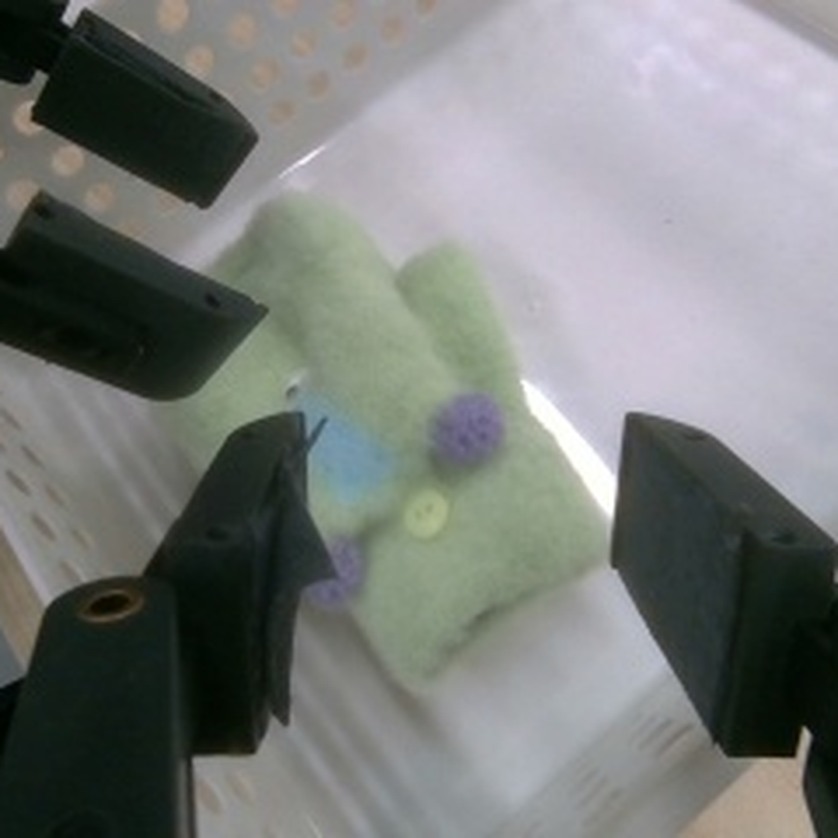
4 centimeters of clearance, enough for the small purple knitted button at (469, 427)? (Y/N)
Y
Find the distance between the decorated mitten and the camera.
16 centimeters
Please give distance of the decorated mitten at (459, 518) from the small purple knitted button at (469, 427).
2 centimeters
